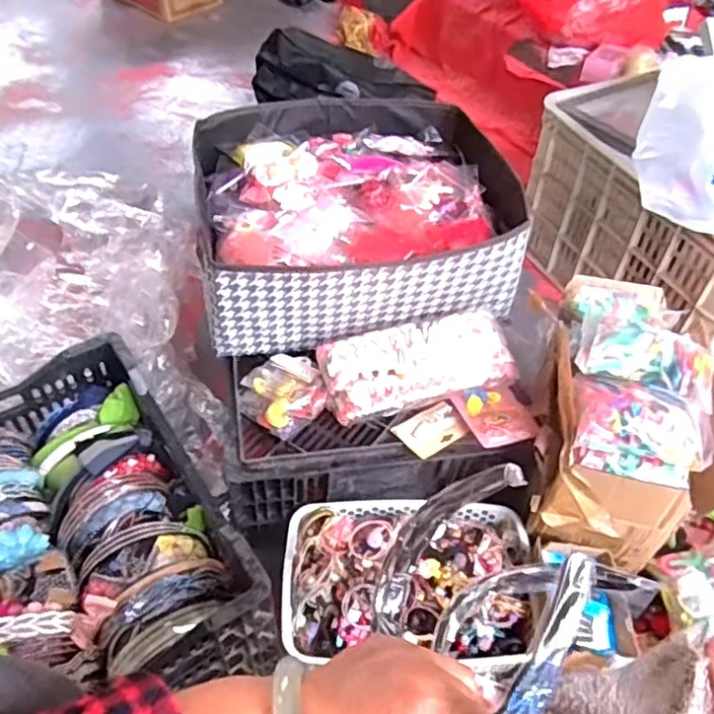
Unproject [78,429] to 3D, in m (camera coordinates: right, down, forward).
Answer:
(-0.345, 0.090, 0.814)

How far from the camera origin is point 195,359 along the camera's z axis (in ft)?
3.650

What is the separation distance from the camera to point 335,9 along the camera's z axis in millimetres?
2215

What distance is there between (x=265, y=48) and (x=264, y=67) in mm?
40

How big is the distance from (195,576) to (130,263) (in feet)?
2.077

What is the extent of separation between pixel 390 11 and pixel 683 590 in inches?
74.71

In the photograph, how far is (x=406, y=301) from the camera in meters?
0.819

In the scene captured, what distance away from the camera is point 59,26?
6.848 ft

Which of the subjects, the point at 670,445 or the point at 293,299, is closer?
the point at 670,445

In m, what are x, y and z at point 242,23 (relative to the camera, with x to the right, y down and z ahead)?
(-0.369, -1.072, 2.112)

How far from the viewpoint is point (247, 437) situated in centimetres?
80.8

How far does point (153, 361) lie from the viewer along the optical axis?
1026 mm

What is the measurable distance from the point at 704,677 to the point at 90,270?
3.521 feet

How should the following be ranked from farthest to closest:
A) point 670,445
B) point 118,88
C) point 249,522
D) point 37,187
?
point 118,88, point 37,187, point 249,522, point 670,445

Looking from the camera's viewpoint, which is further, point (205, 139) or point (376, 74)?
point (376, 74)

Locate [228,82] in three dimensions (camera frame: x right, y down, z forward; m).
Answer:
(-0.350, -0.746, 1.787)

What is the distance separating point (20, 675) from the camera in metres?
0.360

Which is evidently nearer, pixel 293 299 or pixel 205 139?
pixel 293 299

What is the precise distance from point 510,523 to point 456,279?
32.2cm

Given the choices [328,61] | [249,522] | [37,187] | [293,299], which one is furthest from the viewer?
[328,61]

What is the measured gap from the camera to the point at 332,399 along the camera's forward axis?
31.52 inches

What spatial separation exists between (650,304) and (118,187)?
107.4cm

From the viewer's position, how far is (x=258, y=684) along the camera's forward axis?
31.7cm
